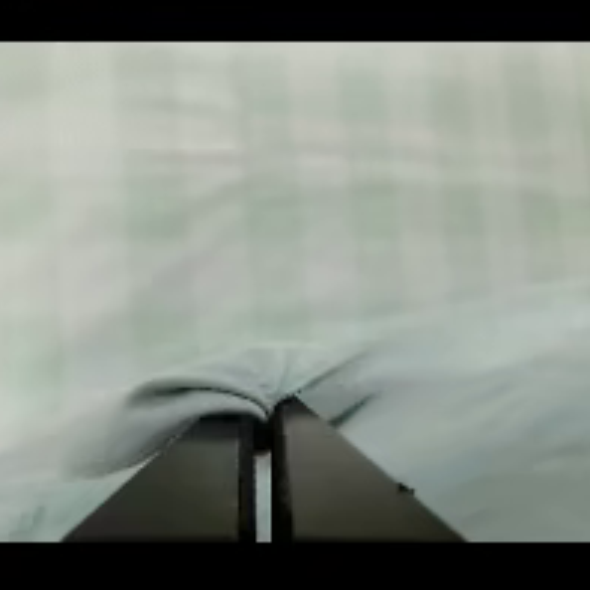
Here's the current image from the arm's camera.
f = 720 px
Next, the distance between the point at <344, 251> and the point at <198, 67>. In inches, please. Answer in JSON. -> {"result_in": 5.9}
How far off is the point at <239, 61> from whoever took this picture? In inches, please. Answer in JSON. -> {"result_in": 18.2}
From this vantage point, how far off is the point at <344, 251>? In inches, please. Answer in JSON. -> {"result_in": 18.7}
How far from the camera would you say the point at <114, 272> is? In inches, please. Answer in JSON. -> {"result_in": 15.9}
